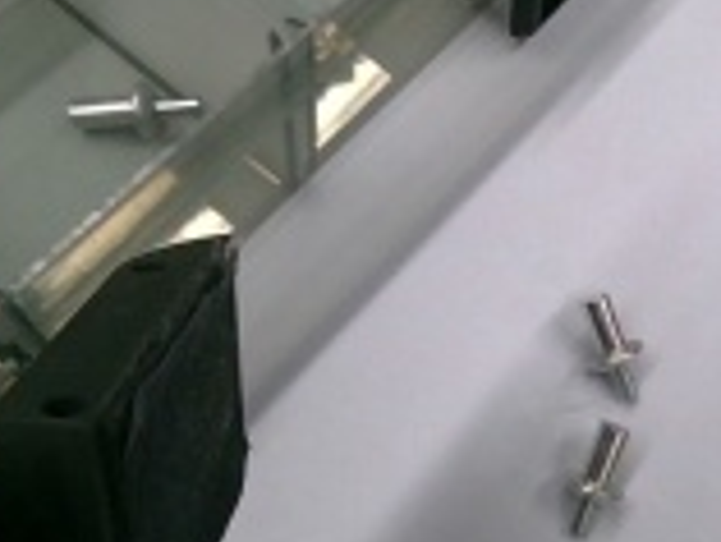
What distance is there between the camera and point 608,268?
0.525 ft

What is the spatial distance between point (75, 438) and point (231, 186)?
0.249ft

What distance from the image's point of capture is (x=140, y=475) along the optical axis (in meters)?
0.07

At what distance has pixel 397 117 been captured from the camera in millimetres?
171

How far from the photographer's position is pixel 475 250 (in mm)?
161

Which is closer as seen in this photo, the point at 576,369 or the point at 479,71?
the point at 576,369

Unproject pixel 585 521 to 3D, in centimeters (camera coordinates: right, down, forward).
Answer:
(3.3, 3.7, 14.3)

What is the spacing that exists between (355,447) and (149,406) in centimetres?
7.6

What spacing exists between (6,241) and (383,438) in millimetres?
66

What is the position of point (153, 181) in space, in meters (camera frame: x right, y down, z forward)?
(-0.023, -0.010, 0.119)

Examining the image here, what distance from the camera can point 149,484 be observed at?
76 mm

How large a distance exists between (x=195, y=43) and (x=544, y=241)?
6.2 cm

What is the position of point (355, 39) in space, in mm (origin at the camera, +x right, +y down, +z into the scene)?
(0, -32, 140)

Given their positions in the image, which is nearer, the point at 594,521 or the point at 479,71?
the point at 594,521

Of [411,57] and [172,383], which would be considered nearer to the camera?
[172,383]

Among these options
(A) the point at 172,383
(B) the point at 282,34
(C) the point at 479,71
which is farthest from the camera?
(C) the point at 479,71

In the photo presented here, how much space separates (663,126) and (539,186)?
26mm

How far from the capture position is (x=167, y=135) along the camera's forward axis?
168mm

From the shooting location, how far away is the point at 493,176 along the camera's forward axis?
16.6cm

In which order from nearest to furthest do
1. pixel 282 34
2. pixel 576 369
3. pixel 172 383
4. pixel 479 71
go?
1. pixel 172 383
2. pixel 282 34
3. pixel 576 369
4. pixel 479 71

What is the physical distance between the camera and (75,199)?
16.3cm

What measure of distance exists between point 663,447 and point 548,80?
6.7cm

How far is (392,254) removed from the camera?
0.16 meters
